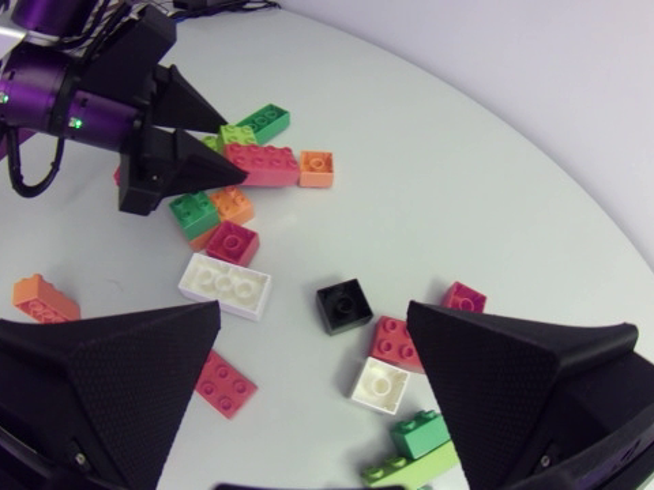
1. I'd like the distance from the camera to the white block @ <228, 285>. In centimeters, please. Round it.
22
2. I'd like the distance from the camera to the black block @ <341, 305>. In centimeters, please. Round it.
22
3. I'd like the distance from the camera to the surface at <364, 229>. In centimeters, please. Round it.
28
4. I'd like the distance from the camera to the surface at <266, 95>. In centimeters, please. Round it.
38
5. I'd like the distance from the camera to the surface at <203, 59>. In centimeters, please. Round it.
44
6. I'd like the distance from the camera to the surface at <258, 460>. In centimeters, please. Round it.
17
